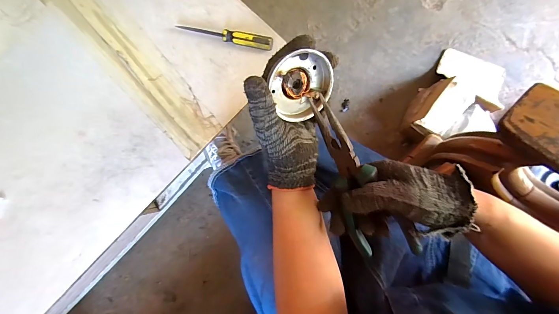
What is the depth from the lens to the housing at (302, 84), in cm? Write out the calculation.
Edge pixels: (301, 48), (301, 121)
Actual size across the view ≈ 7.6 cm
Size in pixels = 121 - 48 = 73 px
Focal length ≈ 280 px
Distance = focal length × actual size / size in pixels = 280 × 7.6 / 73 = 29.2 cm
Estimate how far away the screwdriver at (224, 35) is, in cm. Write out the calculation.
Edge pixels: (175, 25), (272, 44)
Actual size across the view ≈ 16.2 cm
Size in pixels = √((272 - 175)² + (44 - 25)²) = 99 px
Distance = focal length × actual size / size in pixels = 280 × 16.2 / 99 = 45.8 cm
